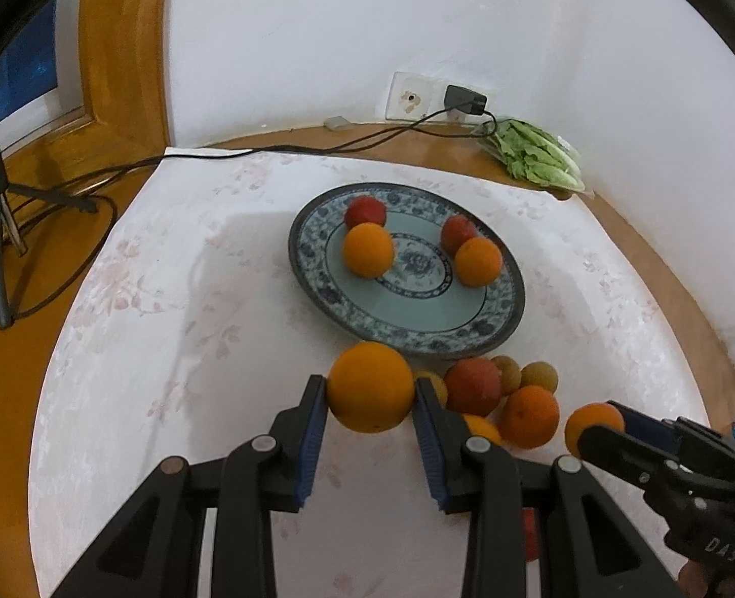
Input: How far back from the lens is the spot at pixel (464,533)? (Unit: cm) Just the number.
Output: 11.8
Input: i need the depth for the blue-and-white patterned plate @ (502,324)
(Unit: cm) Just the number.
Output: 19.3
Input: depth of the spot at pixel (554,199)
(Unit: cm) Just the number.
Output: 39.6
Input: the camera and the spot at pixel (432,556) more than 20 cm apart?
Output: no
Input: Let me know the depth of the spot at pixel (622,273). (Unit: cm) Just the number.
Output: 29.8
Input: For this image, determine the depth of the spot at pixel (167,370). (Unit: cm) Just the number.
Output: 14.3
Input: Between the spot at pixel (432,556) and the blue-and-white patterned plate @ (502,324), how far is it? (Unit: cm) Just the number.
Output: 14.8
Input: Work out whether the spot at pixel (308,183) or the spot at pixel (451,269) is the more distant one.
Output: spot at pixel (308,183)
